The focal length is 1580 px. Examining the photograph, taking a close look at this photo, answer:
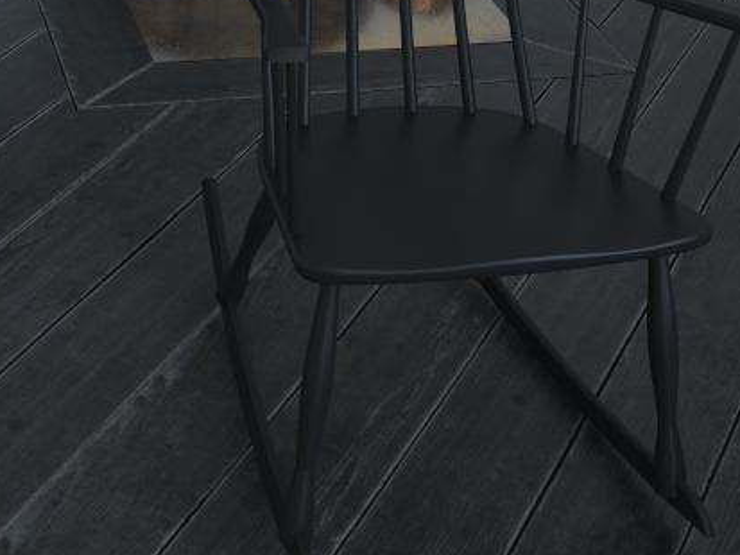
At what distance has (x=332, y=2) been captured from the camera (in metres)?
3.13

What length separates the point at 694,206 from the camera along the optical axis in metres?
2.71

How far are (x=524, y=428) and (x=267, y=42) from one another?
0.77m

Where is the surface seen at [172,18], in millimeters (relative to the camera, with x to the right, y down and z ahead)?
(-375, -494, 2993)

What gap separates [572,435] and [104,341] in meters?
0.64

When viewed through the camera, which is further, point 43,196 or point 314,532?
point 43,196

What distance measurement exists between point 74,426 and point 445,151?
1.97ft

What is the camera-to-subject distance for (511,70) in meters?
3.01

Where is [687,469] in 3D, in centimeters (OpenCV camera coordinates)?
(41, 24, 219)

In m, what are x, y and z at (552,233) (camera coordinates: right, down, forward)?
(0.21, -0.05, 1.88)

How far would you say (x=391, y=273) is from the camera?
5.83 feet

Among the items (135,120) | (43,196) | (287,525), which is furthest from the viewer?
(135,120)

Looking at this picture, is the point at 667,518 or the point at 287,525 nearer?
the point at 287,525

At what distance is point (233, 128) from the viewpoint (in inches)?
107

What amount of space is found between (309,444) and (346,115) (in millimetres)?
504

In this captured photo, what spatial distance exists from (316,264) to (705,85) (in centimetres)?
151

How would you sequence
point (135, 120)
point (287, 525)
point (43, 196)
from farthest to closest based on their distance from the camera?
point (135, 120)
point (43, 196)
point (287, 525)

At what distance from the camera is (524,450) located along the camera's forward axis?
217 cm

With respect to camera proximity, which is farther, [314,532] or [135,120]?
[135,120]

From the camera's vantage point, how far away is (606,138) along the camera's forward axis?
112 inches

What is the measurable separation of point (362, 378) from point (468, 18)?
1.14 m

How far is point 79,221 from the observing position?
243cm

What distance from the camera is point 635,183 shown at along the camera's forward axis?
203cm
